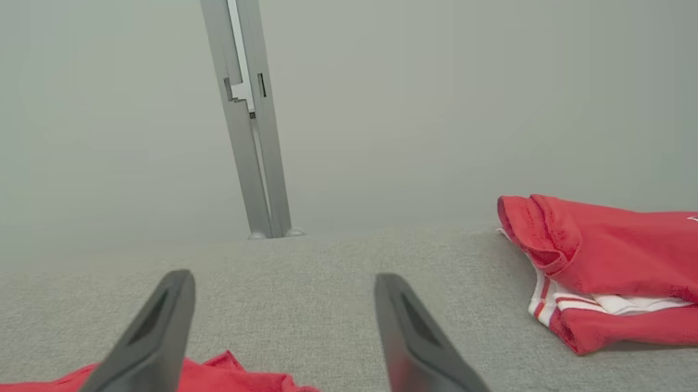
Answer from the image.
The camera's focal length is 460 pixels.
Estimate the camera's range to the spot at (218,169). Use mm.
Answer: 754 millimetres
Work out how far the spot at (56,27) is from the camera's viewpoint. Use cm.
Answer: 66.4 centimetres
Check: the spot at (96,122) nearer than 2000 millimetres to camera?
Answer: yep
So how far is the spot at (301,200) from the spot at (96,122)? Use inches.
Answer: 14.4 inches
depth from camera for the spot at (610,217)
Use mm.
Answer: 384 millimetres
